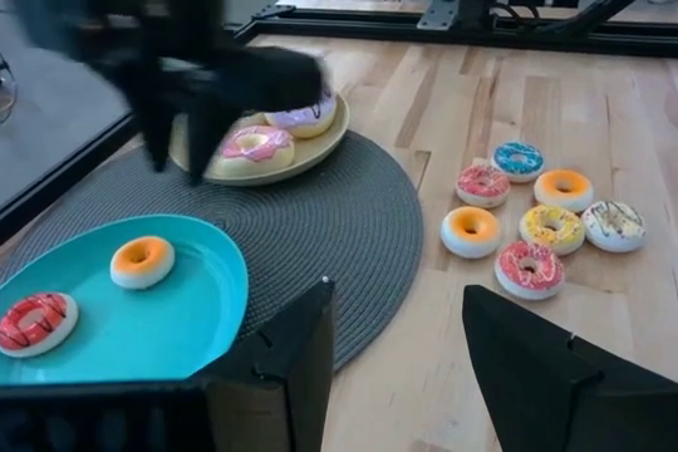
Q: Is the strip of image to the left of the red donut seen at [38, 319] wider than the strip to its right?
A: no
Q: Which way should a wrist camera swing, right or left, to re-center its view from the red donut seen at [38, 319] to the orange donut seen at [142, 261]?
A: right
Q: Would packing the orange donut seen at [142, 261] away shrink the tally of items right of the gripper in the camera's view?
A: no
